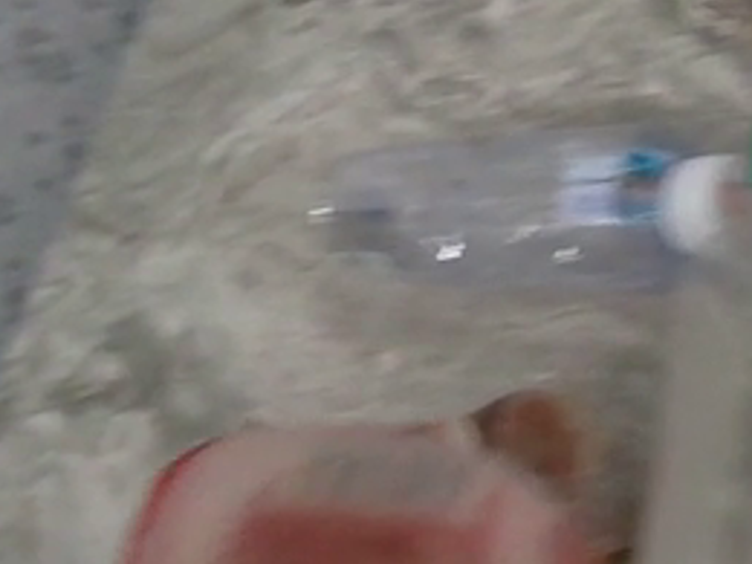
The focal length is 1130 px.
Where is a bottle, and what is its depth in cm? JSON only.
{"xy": [548, 209], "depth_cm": 39.6}
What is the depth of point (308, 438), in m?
0.16
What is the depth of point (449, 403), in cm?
43.4
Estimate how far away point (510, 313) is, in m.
0.43
